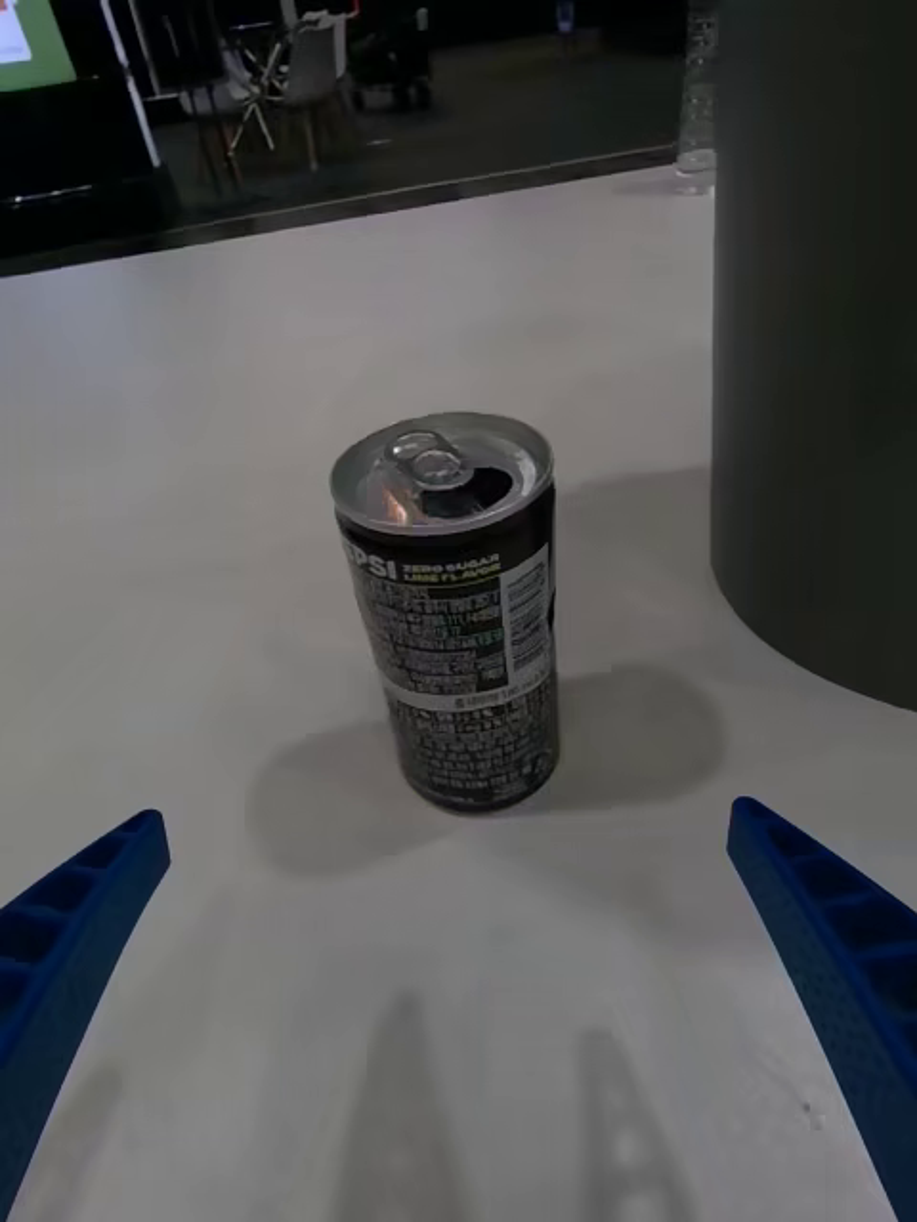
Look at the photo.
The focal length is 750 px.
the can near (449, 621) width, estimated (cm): 4.8
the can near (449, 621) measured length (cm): 11.4
